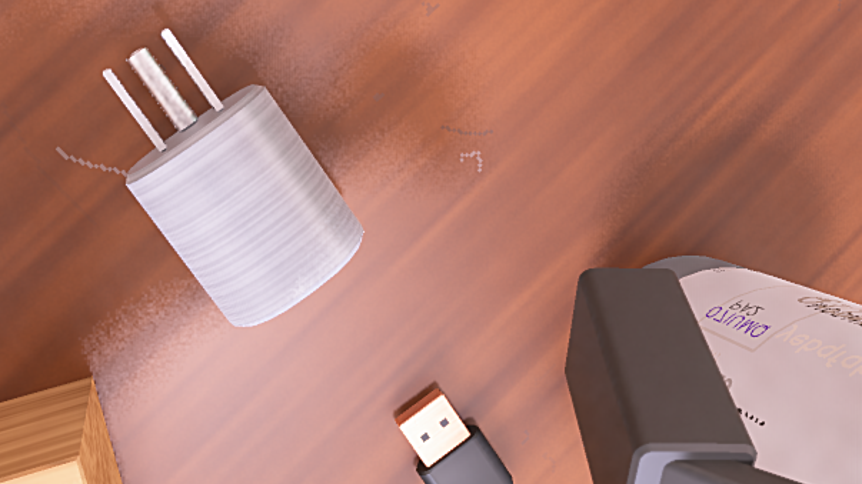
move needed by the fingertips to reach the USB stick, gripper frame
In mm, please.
You'd move 32 mm to the right, 93 mm down and 62 mm forward.
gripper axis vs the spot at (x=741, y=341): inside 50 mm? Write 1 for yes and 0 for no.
0
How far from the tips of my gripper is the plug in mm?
Approximately 62 mm.
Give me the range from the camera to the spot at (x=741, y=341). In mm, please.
About 176 mm from the camera.
